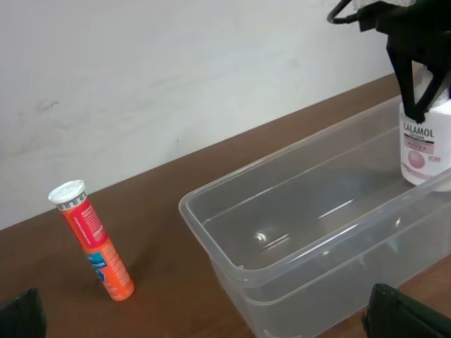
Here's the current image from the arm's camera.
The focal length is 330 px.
Which side of the image, right or left, is nearer to the small bottle at <431, 138>?
right
To centre the container at <315, 226>, which direction would be productive to pan, left or right?
right
Which direction, left or right, would you tug the container at <315, 226> to get it farther from the middle of the image?
right
